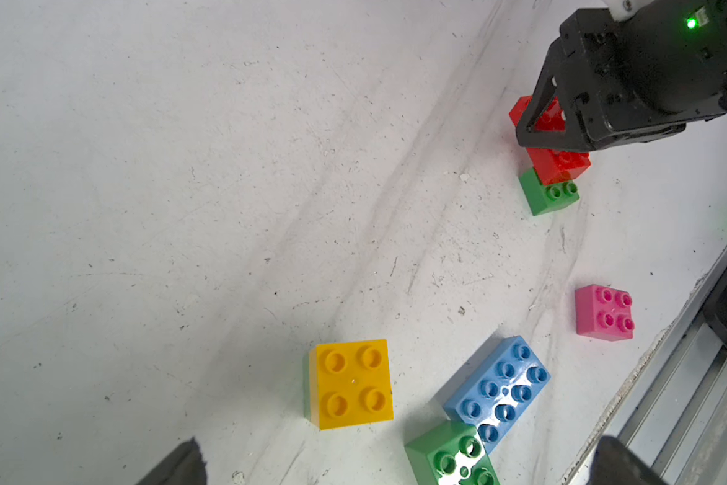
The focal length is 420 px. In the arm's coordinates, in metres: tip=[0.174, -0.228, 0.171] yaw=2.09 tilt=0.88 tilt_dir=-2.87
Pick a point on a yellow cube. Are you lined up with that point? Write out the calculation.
Yellow cube: pixel (350, 384)
Going straight down, the gripper lands at: (322, 431)
Gap right in the image ≈ 0.011 m
Gap up in the image ≈ 0.017 m
Image right, in the arm's axes = (cos(yaw), sin(yaw)) = (cos(2.09), sin(2.09)) = (-0.496, 0.868)
Image up, in the arm's axes = (-sin(yaw), cos(yaw)) = (-0.868, -0.496)
Move = gap right × image right + gap up × image up = 0.011 × (-0.496, 0.868) + 0.017 × (-0.868, -0.496) = (-0.020, 0.001) m
Target = tip + move = (0.174, -0.228) + (-0.020, 0.001) = (0.154, -0.227) m
Distance to move = √((-0.020)² + 0.001²) = 0.02002 m
Lined up (within 0.02 m)? 0.02002 ≥ 0.02, so no
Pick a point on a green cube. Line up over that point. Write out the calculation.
Green cube: pixel (548, 193)
Going straight down, the gripper lands at: (322, 431)
Gap right in the image ≈ 0.166 m
Gap up in the image ≈ 0.141 m
Image right, in the arm's axes = (cos(yaw), sin(yaw)) = (cos(2.09), sin(2.09)) = (-0.496, 0.868)
Image up, in the arm's axes = (-sin(yaw), cos(yaw)) = (-0.868, -0.496)
Move = gap right × image right + gap up × image up = 0.166 × (-0.496, 0.868) + 0.141 × (-0.868, -0.496) = (-0.205, 0.074) m
Target = tip + move = (0.174, -0.228) + (-0.205, 0.074) = (-0.031, -0.154) m
Distance to move = √((-0.205)² + 0.074²) = 0.218 m
Lined up before the move (within 0.02 m)? 0.218 ≥ 0.02, so no
